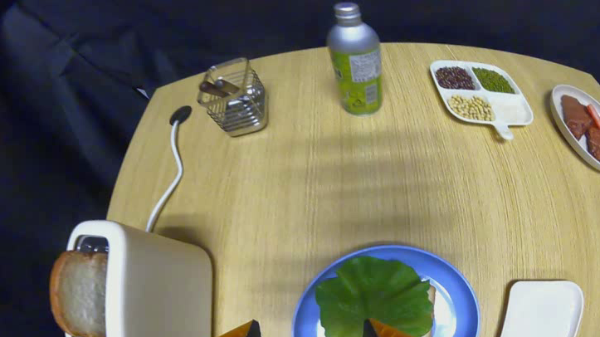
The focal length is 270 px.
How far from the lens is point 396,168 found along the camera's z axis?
1.141ft

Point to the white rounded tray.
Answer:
(541, 324)

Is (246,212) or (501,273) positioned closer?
(501,273)

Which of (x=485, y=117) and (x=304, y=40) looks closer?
(x=485, y=117)

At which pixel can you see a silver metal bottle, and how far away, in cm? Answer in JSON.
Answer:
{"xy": [355, 60], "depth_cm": 29.4}

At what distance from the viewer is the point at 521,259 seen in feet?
0.773

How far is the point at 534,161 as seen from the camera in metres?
0.290

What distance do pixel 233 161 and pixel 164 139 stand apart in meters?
0.211

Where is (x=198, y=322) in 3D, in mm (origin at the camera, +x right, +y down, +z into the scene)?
(-129, 209, 266)

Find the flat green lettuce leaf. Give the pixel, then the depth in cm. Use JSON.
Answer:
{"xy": [373, 305], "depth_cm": 24.1}

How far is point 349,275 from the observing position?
26.4 cm

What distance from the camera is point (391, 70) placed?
1.478 feet

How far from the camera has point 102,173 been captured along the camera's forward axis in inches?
29.99

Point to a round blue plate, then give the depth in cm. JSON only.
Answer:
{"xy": [465, 305], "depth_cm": 21.5}

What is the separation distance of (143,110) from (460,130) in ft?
3.208

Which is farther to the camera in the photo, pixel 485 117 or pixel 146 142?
pixel 146 142

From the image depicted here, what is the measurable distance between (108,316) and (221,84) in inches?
12.00

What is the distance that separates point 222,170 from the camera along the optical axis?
42.9 centimetres

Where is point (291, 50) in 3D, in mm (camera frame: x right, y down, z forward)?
(-26, -378, 687)

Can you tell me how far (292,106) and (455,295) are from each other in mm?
401

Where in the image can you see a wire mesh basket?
[234, 99]

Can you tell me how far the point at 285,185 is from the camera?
1.248 ft
